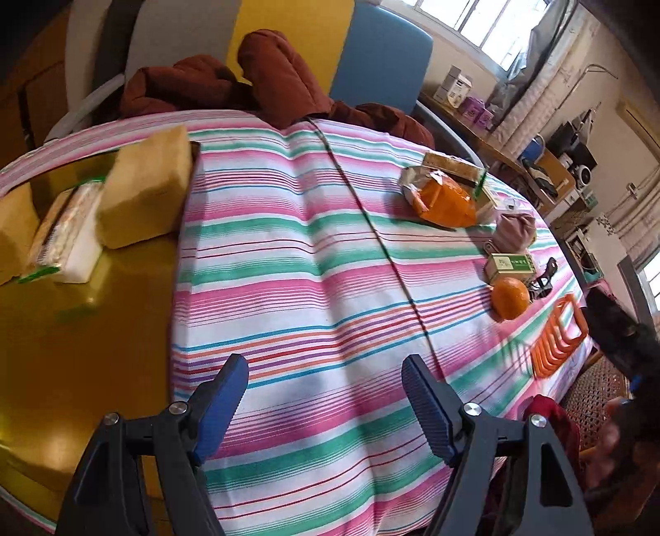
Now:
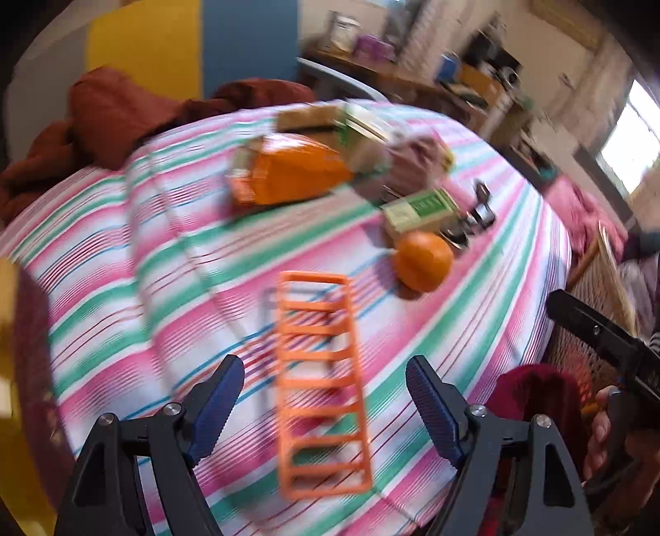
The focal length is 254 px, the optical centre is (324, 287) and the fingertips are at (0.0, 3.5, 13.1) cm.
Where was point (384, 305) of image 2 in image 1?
[482, 318]
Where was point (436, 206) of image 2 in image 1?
[524, 266]
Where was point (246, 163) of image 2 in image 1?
[419, 184]
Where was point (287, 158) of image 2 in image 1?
[450, 194]
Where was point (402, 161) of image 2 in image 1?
[509, 226]
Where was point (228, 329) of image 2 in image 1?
[401, 290]
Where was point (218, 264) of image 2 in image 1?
[391, 244]
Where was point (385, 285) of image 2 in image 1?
[484, 305]
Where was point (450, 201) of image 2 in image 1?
[533, 266]
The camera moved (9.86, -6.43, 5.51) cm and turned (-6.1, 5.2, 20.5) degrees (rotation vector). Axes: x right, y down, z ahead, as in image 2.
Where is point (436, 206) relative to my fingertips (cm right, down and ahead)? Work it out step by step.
Same point in image 1: (524, 266)
Lens distortion: too large to triangulate
Depth ≈ 20.6 cm
Right of the camera ≈ 10.1 cm
Down from the camera ≈ -7.4 cm
From the fingertips = (right, down, depth) − fingertips = (10.1, -7.4, 20.6) − (0.0, 3.5, 13.1) = (10.1, -10.9, 7.5) cm
Would closing now pinch that exact spot? no
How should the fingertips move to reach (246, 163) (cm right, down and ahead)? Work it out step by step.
Same point in image 1: (419, 184)
Lens distortion: too large to triangulate
Depth ≈ 18.8 cm
Right of the camera ≈ -6.6 cm
Down from the camera ≈ -10.4 cm
From the fingertips = (right, down, depth) − fingertips = (-6.6, -10.4, 18.8) − (0.0, 3.5, 13.1) = (-6.6, -13.9, 5.7) cm
Would closing now pinch that exact spot? no
